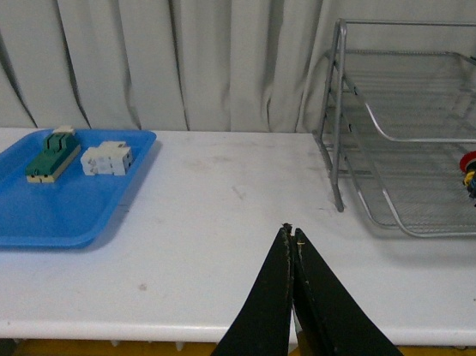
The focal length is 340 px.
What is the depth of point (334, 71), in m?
0.635
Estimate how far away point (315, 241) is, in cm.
46.5
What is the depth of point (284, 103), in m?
0.696
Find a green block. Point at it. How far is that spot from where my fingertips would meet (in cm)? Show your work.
Where the fingertips would meet: pixel (284, 227), depth ≈ 10.2 cm
Green block: pixel (53, 156), depth ≈ 59.5 cm
Ahead = object depth − fingertip depth = 59.5 − 10.2 = 49.3 cm
Right of the fingertips ≈ -36.0 cm
Down from the fingertips ≈ -2.0 cm
Total distance = √(ahead² + right² + down²) = √(49.3² + (-36.0)² + (-2.0)²) = 61.1 cm
